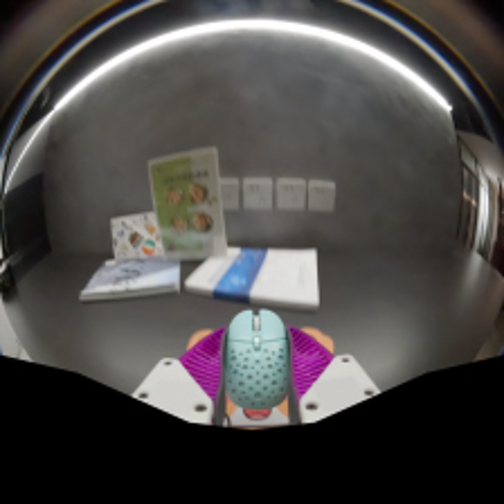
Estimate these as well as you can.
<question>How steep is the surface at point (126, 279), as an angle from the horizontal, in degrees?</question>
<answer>1°</answer>
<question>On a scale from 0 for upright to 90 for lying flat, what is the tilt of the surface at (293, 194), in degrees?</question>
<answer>0°</answer>
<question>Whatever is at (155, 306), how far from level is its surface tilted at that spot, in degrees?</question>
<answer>0°</answer>
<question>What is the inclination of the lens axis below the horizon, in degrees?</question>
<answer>23°</answer>
